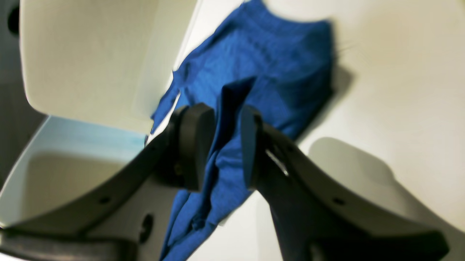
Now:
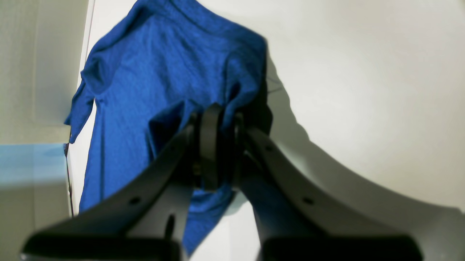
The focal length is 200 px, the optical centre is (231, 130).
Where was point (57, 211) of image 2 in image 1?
hidden
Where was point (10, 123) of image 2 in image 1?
[115, 109]
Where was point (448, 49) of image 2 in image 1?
out of view
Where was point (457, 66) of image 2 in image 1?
out of view
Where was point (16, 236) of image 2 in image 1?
hidden
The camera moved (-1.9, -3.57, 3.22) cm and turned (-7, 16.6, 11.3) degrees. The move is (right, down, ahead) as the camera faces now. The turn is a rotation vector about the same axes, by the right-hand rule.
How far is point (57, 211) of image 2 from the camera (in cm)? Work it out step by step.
Same point in image 1: hidden, so can't triangulate
Estimated depth ~ 68.8 cm
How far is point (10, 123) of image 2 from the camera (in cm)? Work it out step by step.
Same point in image 1: (115, 109)
Lens distortion: too large to triangulate
Estimated depth ~ 56.6 cm
